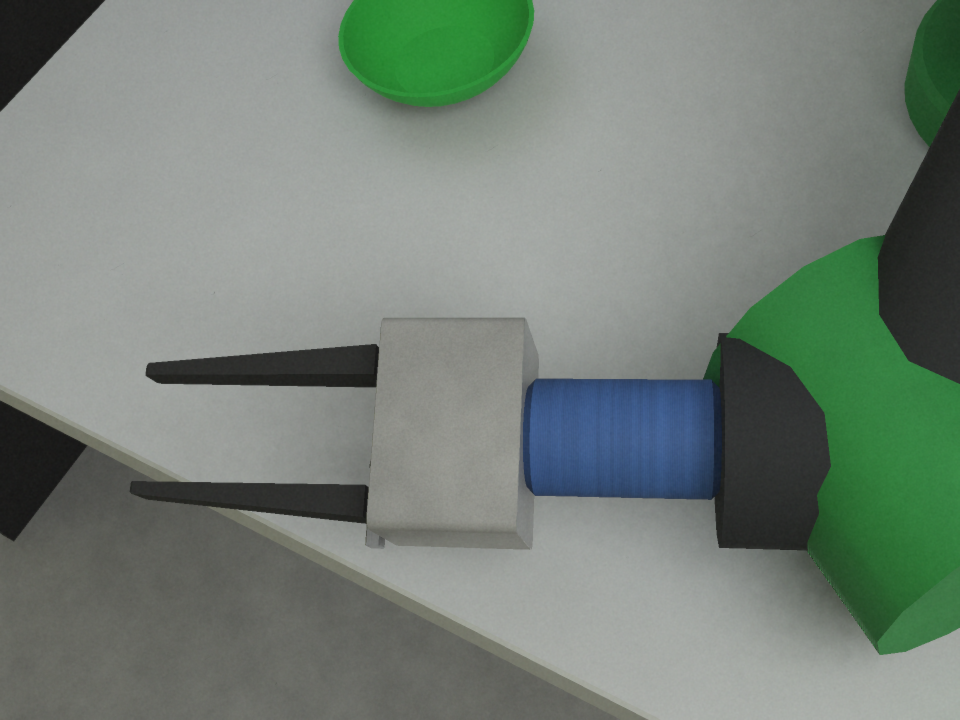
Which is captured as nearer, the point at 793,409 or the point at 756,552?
the point at 793,409

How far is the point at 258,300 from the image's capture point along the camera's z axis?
0.61 meters

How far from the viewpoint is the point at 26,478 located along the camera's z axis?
1.34 metres

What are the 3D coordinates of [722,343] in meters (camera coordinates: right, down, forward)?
(0.092, -0.006, 0.426)

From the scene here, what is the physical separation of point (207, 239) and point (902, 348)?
396mm

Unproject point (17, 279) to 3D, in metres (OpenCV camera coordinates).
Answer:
(-0.265, -0.046, 0.647)

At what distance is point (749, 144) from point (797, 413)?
26.0cm

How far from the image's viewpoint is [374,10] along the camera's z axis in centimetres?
68.5

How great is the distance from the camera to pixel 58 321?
24.65 inches

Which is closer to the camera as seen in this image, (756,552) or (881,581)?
(881,581)

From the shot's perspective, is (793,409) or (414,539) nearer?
(793,409)

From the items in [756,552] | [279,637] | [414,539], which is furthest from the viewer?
[279,637]

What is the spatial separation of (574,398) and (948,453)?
135mm

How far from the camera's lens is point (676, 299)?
57.3 centimetres

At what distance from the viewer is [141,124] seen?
0.70 meters

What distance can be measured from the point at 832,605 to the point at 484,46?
1.267ft

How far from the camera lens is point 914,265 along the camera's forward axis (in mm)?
394

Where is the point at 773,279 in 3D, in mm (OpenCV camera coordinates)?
(148, -41, 571)

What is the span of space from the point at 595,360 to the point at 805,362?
0.17 m

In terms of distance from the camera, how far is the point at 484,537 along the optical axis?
435mm

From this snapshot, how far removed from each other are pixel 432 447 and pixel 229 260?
25.0 centimetres

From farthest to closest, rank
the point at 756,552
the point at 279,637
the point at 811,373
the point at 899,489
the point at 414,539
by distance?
the point at 279,637 → the point at 756,552 → the point at 414,539 → the point at 811,373 → the point at 899,489

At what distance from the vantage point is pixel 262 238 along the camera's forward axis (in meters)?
0.64
